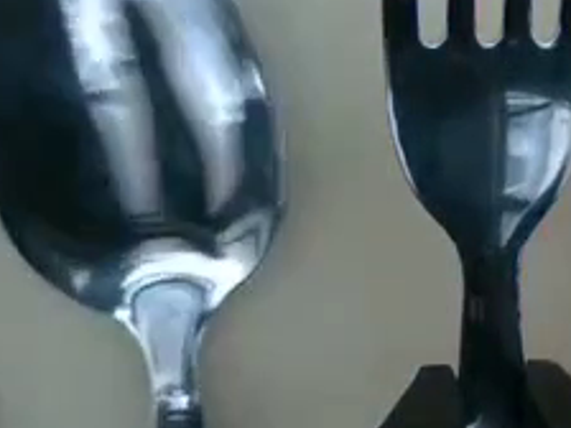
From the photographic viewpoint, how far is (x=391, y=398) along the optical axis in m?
0.132

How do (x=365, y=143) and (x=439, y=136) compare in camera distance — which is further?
(x=365, y=143)

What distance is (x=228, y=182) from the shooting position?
0.123 m

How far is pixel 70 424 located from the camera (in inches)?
5.08

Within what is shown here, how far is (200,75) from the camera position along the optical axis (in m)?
0.120

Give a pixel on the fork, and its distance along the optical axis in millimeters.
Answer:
[470,121], 95 millimeters

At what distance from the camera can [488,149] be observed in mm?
95

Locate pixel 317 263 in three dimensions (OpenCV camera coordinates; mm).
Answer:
(5, 8, 129)

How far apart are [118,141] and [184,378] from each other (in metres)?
0.036

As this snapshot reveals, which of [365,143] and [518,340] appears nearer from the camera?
[518,340]

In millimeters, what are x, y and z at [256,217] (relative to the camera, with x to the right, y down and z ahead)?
(-4, 1, 124)

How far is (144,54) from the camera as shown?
119mm

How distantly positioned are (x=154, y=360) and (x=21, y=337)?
0.019 metres

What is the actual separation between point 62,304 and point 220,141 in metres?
0.034

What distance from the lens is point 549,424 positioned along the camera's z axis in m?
0.083

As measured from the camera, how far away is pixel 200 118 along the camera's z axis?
0.397 feet

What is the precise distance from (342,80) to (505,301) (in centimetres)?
4.7

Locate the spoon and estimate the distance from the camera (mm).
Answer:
(133, 126), 120 mm
